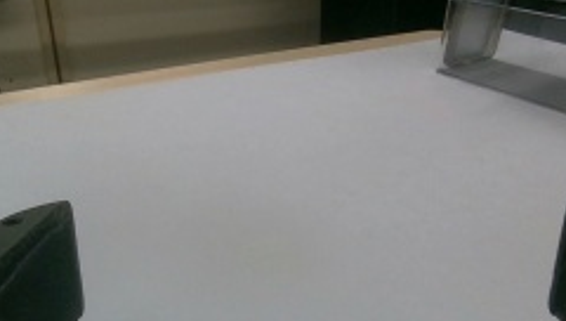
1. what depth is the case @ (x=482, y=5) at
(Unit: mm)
473 mm
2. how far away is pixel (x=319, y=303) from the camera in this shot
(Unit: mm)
214 mm
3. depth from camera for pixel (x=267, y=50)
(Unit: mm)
1939 mm
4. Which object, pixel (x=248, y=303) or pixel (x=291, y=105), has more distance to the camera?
Pixel (x=291, y=105)
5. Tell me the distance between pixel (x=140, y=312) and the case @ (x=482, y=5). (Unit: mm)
411 mm
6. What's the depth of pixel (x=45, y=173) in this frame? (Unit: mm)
299 mm
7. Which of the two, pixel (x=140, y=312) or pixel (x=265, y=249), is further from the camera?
Pixel (x=265, y=249)
